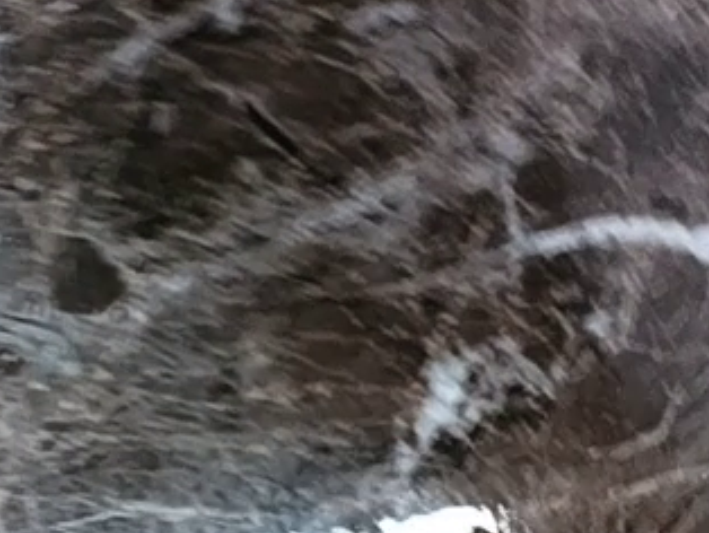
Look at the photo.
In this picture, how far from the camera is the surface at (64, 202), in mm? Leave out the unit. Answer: 151
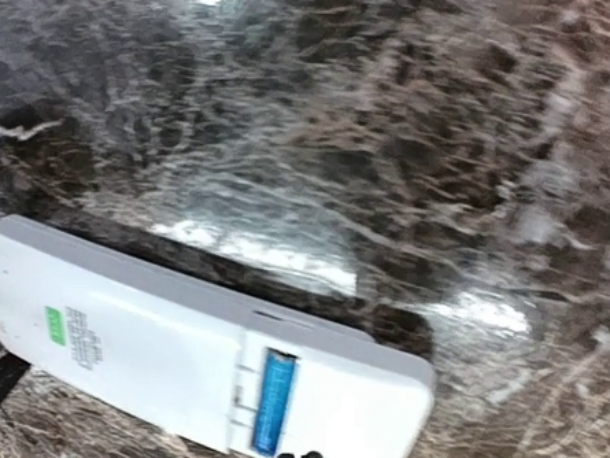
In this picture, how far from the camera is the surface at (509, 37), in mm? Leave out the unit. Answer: 90
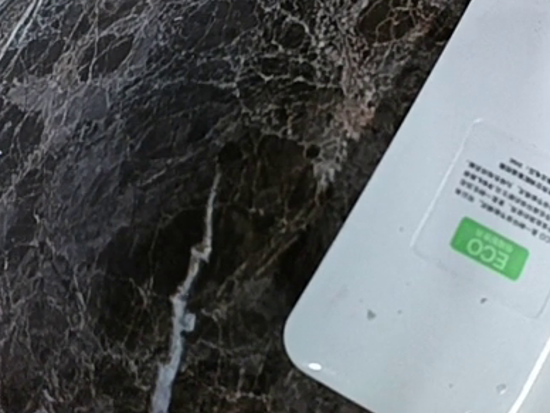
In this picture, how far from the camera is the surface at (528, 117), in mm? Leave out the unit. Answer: 90
